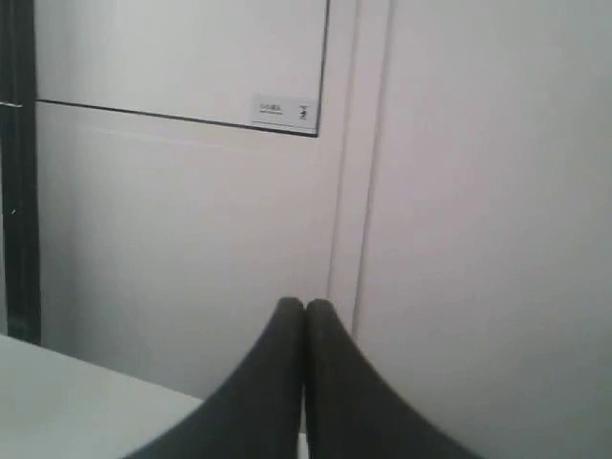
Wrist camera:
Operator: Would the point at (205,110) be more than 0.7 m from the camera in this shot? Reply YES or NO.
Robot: YES.
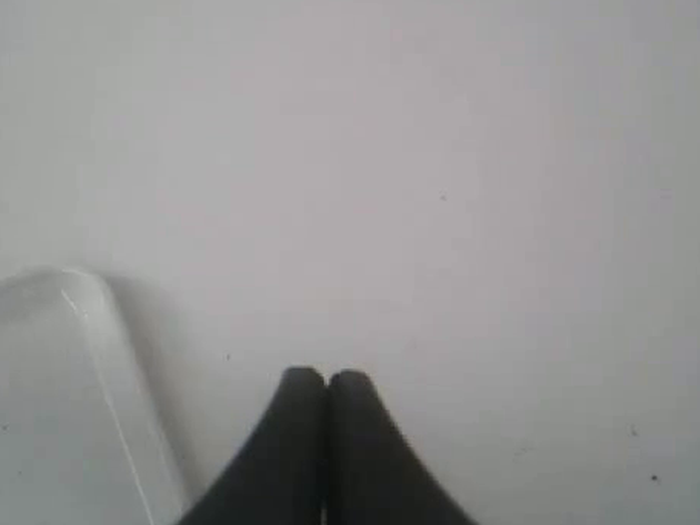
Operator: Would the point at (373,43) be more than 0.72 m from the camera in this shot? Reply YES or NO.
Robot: NO.
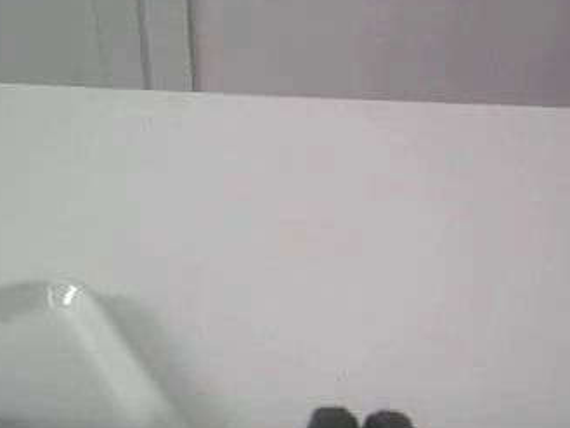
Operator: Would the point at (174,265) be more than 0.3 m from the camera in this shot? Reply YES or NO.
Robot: YES.
